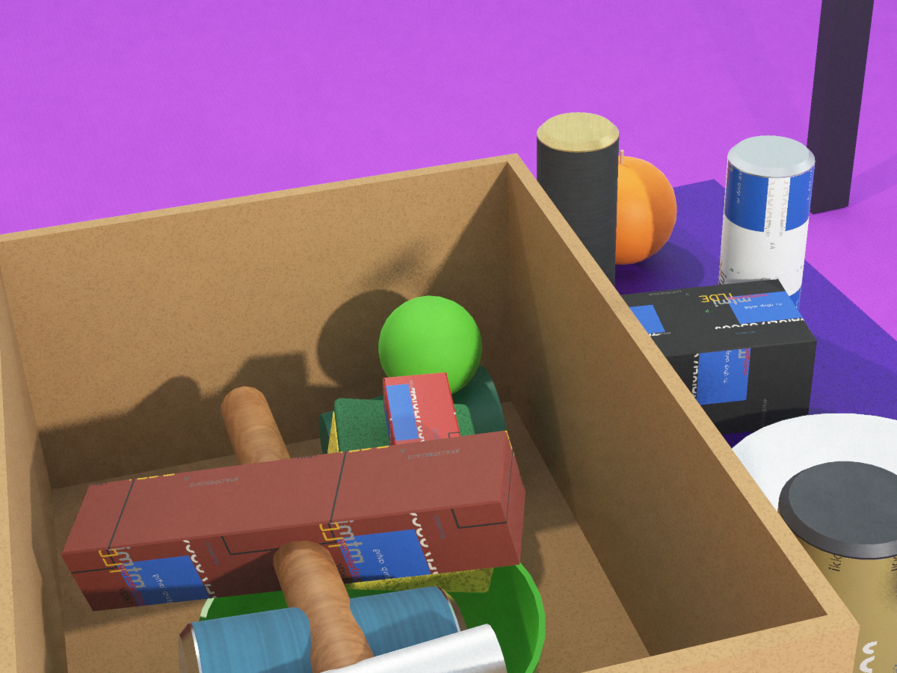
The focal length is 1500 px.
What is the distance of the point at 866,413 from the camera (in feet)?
3.035

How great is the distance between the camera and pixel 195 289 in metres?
0.841

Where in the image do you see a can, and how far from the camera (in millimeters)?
(766, 212), 925 millimeters

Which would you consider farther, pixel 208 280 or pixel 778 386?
pixel 778 386

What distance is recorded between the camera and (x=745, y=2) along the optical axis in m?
3.313

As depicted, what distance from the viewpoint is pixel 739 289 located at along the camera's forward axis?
93.1 cm

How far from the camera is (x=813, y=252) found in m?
2.399

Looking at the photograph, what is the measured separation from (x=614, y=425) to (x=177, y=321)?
0.262 m

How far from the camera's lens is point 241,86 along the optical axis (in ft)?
9.929

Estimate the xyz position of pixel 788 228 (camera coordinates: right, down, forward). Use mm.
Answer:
(211, -67, 932)

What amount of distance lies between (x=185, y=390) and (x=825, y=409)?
391 mm

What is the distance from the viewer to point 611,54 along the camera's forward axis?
3095mm

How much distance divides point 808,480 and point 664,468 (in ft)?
0.213

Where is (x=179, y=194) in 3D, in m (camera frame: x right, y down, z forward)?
(-0.474, -0.250, 2.644)

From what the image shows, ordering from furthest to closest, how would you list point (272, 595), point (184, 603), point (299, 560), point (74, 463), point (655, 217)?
point (655, 217), point (74, 463), point (184, 603), point (272, 595), point (299, 560)

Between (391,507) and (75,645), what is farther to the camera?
(75,645)

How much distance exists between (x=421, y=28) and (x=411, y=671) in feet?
9.239

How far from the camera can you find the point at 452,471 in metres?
0.639
